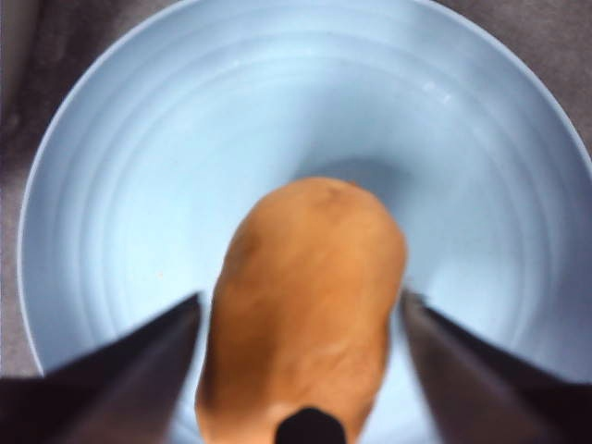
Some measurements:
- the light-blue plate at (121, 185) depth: 6.3 in.
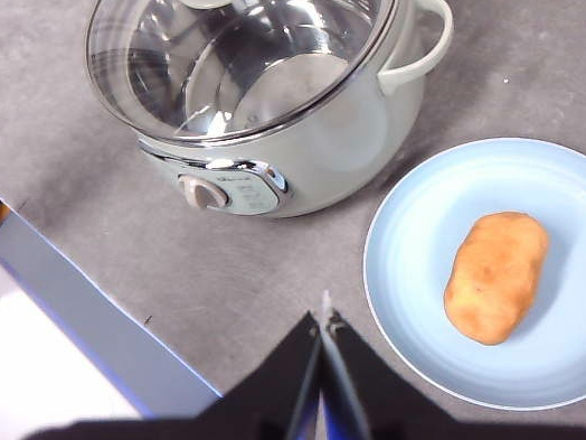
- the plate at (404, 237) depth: 15.6 in.
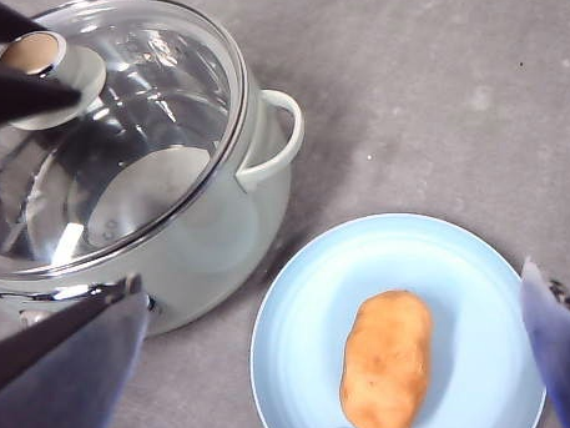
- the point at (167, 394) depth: 17.1 in.
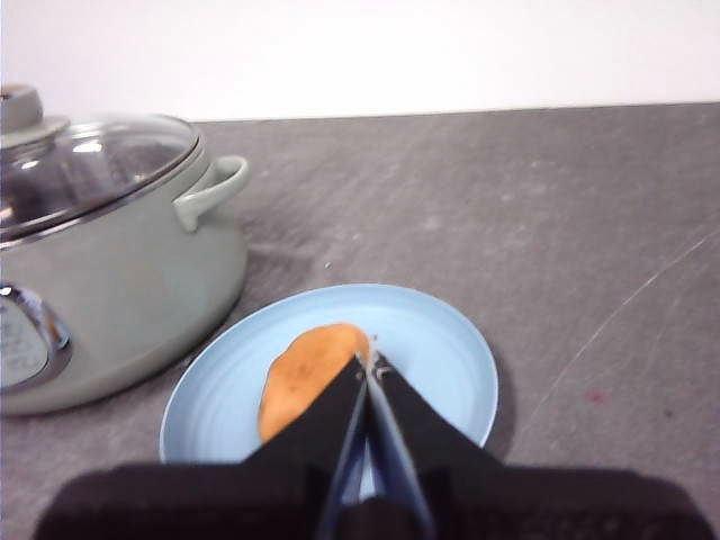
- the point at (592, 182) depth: 20.2 in.
